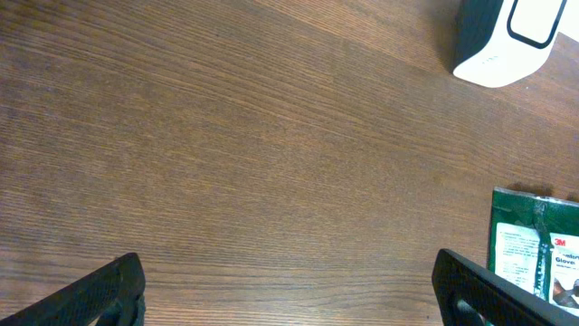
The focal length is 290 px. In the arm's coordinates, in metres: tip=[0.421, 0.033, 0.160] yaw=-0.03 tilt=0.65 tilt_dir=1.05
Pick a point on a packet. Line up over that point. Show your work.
Packet: pixel (534, 244)
Going straight down, the gripper lands at: (223, 221)
Offset right in the image: about 0.378 m
Offset up in the image: about -0.036 m
Image right, in the arm's axes = (cos(yaw), sin(yaw)) = (cos(-0.03), sin(-0.03)) = (1.000, -0.030)
Image up, in the arm's axes = (-sin(yaw), cos(yaw)) = (0.030, 1.000)
Move = offset right * image right + offset up * image up = 0.378 * (1.000, -0.030) + (-0.036) * (0.030, 1.000) = (0.377, -0.047) m
New position = tip + move = (0.421, 0.033) + (0.377, -0.047) = (0.798, -0.014) m
Distance to move = sqrt(0.377^2 + (-0.047)^2) = 0.380 m
Lined up to begin with (within 0.02 m)? 0.380 >= 0.02, so no
